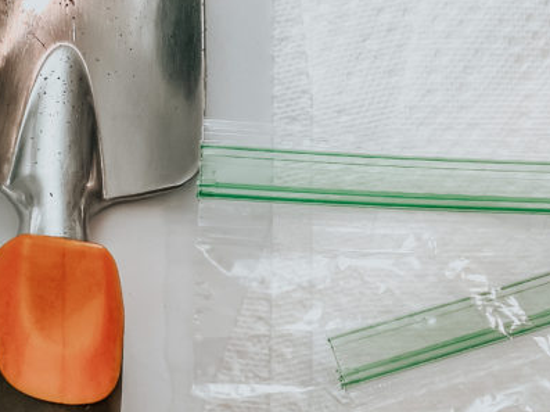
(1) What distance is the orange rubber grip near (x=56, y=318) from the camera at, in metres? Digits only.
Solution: 0.429
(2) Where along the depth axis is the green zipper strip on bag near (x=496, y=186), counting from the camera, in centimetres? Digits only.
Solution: 47.1
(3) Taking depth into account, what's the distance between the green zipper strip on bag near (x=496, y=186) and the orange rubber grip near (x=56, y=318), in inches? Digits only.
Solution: 5.6
